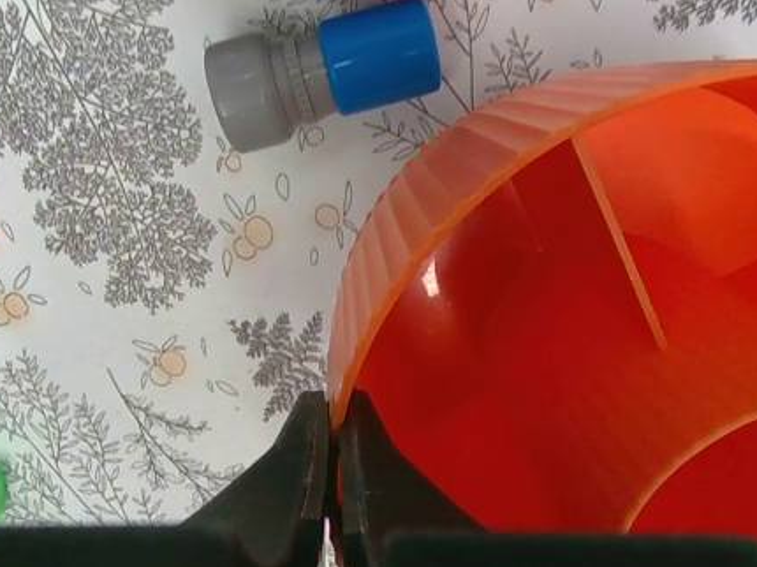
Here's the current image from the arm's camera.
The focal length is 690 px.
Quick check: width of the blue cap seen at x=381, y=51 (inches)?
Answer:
1.2
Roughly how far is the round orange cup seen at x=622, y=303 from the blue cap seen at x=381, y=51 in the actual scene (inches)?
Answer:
3.7
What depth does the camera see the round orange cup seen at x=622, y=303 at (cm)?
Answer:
17.5
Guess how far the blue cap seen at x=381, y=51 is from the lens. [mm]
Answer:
189
